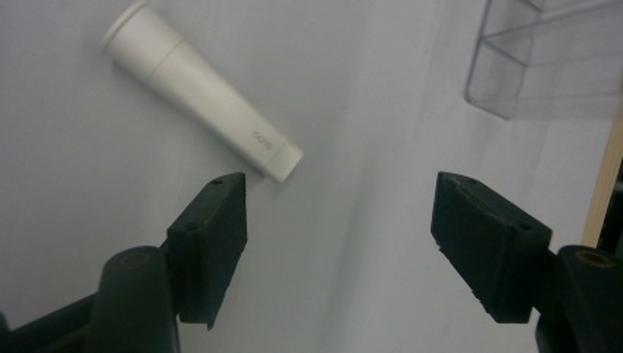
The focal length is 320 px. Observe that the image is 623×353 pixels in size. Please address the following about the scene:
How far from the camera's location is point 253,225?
16.9 cm

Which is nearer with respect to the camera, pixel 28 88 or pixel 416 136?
pixel 28 88

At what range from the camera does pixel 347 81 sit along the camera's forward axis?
0.183 m

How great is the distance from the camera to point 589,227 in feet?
1.158

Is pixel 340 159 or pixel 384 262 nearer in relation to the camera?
pixel 340 159

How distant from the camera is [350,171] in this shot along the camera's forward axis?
0.191 meters

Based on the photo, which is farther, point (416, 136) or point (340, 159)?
point (416, 136)

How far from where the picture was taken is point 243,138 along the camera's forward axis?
150mm

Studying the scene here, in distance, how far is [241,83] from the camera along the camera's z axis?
158 mm

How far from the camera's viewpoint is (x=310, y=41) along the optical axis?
171 millimetres

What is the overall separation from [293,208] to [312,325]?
0.243 feet

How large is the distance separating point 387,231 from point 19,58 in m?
0.200

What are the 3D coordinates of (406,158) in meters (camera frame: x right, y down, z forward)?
(0.062, -0.012, 0.208)

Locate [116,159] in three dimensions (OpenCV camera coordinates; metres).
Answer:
(-0.085, -0.007, 0.139)

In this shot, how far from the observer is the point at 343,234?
19.3 cm

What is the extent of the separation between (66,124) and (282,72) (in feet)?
0.324

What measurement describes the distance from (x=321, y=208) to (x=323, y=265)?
3.5cm
